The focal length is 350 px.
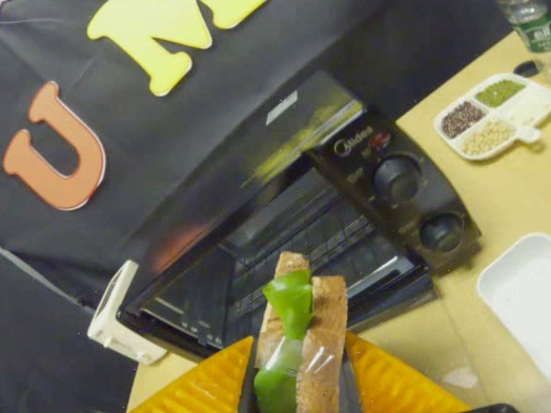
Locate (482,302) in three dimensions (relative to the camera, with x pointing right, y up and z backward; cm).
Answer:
(18.2, -9.7, -24.7)

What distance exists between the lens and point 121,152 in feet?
2.494

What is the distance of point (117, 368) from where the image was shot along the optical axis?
0.810 metres

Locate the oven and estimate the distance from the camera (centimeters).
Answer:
(342,165), 23.5 centimeters

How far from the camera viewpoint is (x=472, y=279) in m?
0.272

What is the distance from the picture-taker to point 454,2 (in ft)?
1.675

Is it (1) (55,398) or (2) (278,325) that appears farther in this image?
(1) (55,398)

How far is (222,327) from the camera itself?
0.389m

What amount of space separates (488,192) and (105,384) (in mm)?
1064

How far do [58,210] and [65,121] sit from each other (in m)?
0.328

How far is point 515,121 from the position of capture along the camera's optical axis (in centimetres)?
32.9

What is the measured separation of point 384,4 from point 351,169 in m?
0.550

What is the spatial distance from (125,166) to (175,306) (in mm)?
546

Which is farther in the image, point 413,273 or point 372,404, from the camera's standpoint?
point 413,273

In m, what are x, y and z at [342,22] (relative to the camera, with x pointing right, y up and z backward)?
(0.131, 0.416, -0.570)

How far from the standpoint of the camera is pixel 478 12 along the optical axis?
512 mm

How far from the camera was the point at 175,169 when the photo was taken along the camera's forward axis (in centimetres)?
77.9

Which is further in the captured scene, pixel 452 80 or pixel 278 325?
pixel 452 80
